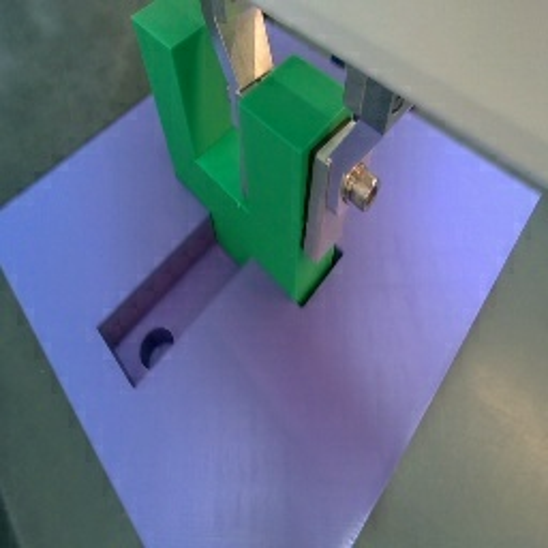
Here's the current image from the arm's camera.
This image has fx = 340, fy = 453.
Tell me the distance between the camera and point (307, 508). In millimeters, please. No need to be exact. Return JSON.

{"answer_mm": 128}

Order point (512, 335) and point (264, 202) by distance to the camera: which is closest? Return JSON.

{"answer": "point (264, 202)"}

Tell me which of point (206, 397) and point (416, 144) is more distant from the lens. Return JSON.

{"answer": "point (416, 144)"}

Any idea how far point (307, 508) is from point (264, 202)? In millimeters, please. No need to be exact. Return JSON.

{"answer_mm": 91}

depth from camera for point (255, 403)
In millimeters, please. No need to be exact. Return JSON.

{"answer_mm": 146}

